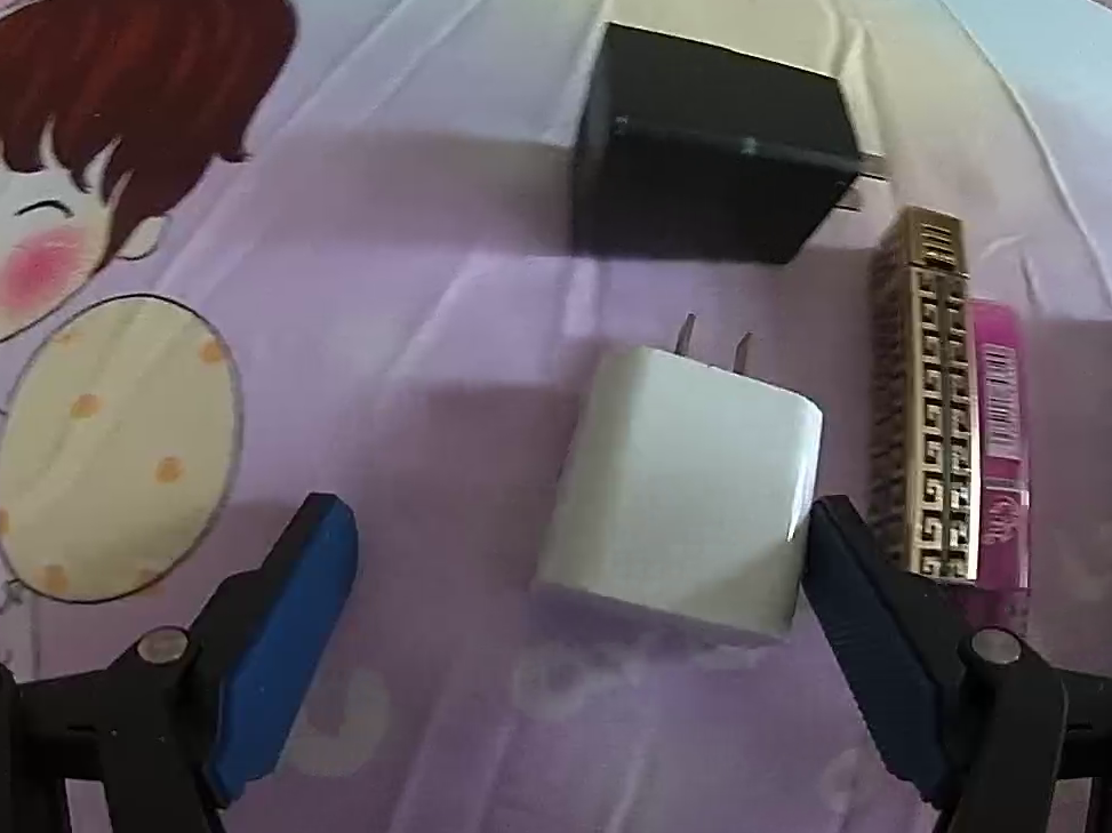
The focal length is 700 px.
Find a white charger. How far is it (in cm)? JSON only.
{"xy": [682, 490], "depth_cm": 10.6}
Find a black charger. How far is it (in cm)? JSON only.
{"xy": [713, 146], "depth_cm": 11.9}
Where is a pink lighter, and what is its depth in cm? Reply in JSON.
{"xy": [1001, 438], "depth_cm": 12.9}
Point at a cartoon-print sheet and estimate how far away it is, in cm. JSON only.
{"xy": [392, 289], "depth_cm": 13.9}
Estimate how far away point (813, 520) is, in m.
0.108
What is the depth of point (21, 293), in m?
0.128
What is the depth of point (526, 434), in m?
0.130
